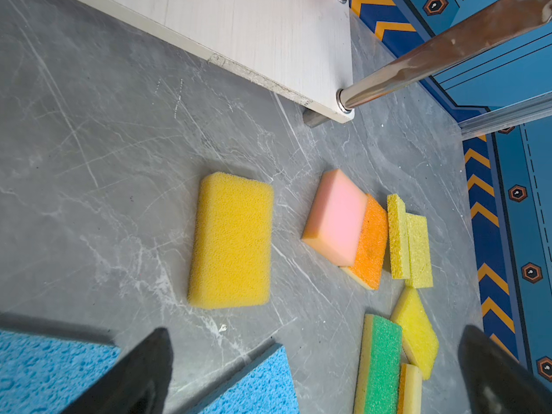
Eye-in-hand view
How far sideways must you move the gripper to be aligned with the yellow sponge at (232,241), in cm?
left: 7
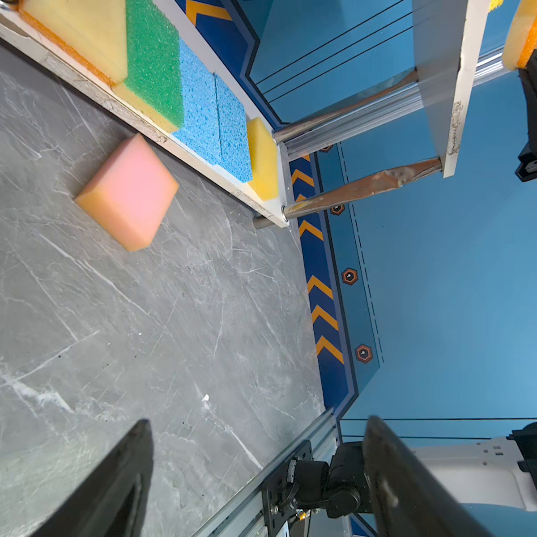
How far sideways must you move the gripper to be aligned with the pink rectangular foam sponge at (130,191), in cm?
left: 12
